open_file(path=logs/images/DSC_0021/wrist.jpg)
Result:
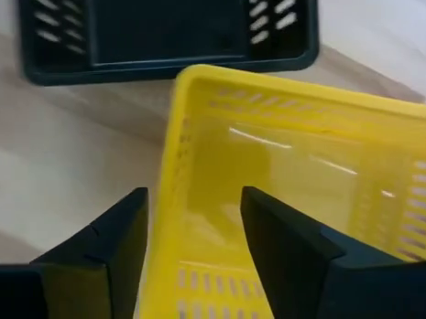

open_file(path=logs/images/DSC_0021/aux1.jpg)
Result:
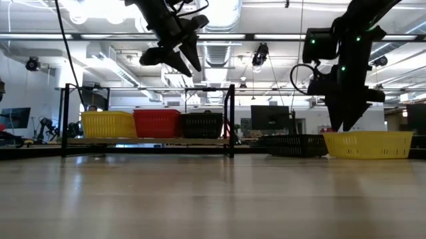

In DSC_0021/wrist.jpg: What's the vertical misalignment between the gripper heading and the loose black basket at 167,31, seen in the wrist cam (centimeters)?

6.2 cm up

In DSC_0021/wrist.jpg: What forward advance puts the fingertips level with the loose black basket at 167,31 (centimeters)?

approximately 8.9 cm

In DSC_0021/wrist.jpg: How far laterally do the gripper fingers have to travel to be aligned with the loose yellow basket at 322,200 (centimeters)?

7.9 cm right

